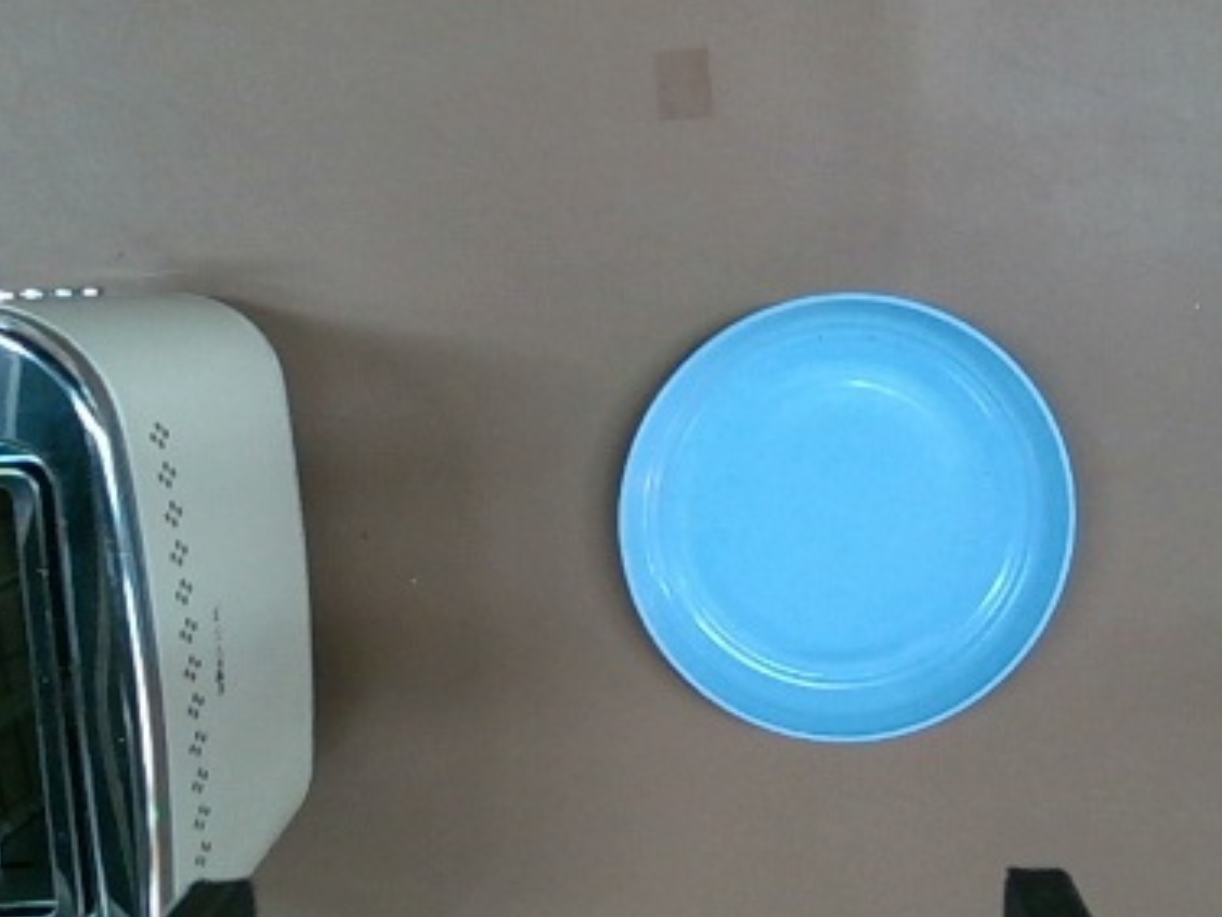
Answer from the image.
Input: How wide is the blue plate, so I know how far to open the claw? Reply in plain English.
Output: 7.8 in wide.
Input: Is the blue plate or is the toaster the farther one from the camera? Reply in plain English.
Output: The blue plate is the farther one.
